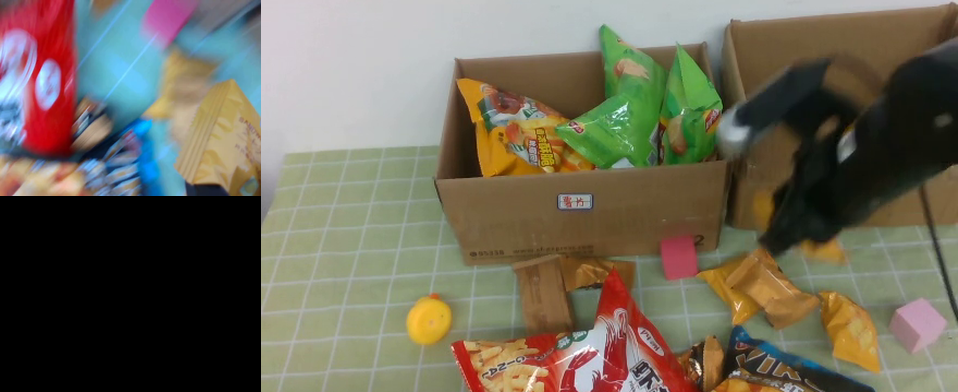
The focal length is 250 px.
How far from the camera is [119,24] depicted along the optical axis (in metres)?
0.310

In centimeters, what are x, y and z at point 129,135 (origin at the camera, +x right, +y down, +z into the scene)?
(0.0, 3.8, 29.1)

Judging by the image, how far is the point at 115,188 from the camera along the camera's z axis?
0.854 feet

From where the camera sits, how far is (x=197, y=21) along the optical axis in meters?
0.271

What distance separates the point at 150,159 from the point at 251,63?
177 mm

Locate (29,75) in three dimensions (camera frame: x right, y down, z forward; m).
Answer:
(-0.092, -0.025, 0.228)

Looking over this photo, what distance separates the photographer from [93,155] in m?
0.266

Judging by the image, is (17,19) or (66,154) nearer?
(17,19)

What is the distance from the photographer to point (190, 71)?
0.986ft

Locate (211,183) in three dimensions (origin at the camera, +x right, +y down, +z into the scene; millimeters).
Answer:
(28, 28, 86)

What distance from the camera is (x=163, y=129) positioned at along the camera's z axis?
0.305 metres

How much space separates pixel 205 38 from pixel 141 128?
5.65 inches

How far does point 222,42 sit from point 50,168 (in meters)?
0.256

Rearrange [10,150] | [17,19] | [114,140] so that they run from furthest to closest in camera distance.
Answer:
[114,140]
[10,150]
[17,19]

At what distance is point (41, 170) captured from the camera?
0.242m

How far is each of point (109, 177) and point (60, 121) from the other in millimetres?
78

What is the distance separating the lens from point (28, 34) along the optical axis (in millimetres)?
222

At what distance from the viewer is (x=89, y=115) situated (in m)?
0.278

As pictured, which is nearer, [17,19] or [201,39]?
[17,19]

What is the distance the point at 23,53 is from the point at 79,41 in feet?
0.305

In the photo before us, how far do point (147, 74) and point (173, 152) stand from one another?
4.08 inches

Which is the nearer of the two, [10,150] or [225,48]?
[10,150]

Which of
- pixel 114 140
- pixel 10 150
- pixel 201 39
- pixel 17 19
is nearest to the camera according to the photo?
pixel 17 19
